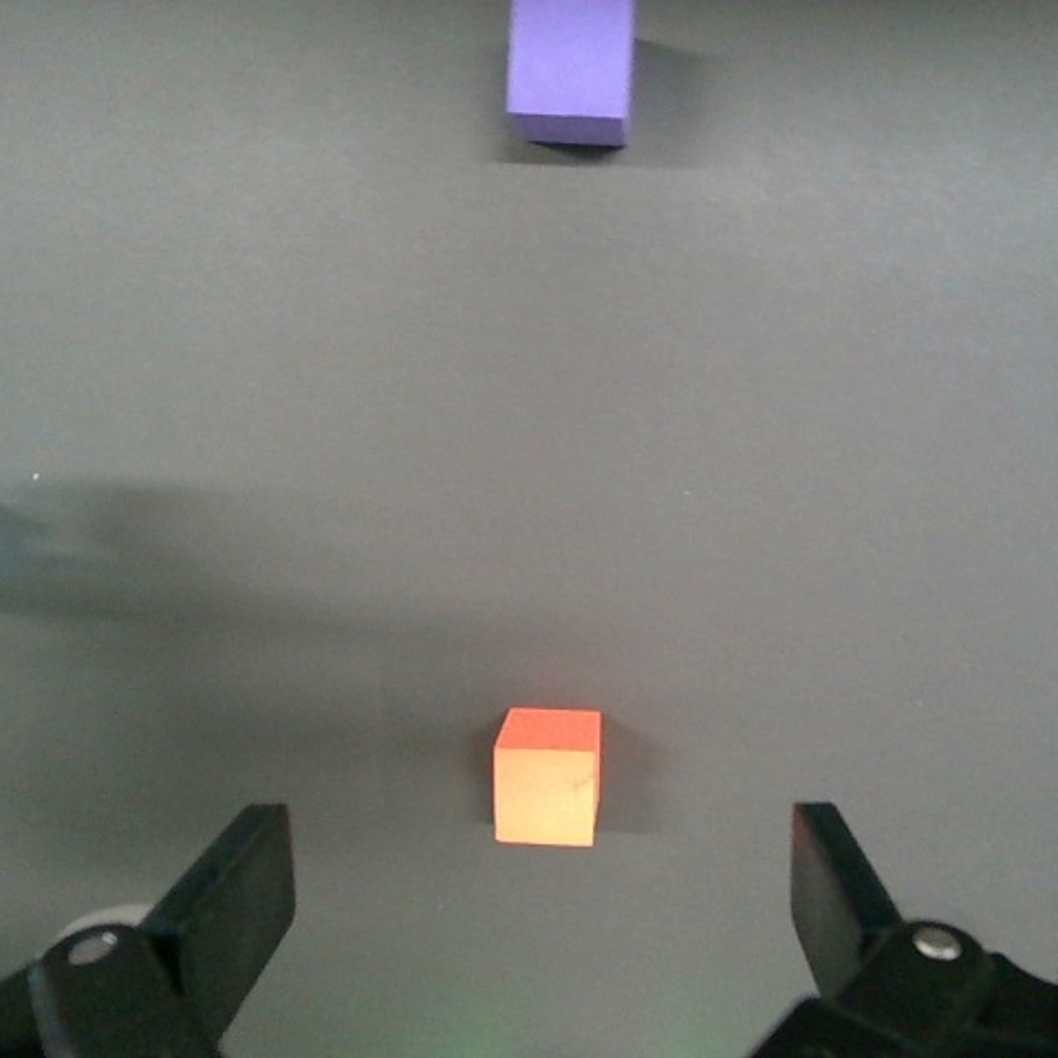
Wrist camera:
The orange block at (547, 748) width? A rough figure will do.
around 6 centimeters
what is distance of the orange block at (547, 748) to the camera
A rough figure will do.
around 51 centimeters
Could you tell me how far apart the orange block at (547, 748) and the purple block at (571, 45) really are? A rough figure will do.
around 39 centimeters
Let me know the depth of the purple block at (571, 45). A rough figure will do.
around 43 centimeters
